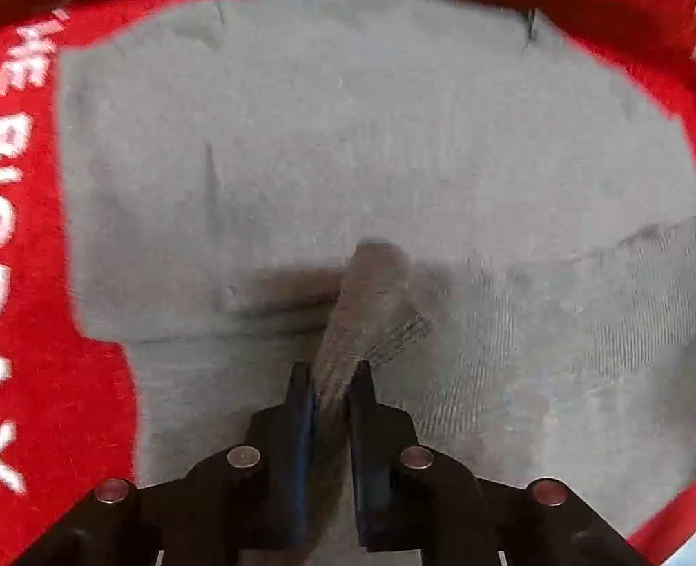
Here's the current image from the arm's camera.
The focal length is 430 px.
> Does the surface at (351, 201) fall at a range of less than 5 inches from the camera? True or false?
False.
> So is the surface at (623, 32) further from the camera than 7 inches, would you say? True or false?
True.
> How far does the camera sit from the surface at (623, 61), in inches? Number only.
12.2
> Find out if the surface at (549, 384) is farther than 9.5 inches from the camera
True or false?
False.
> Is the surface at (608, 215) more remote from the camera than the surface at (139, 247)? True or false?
True.
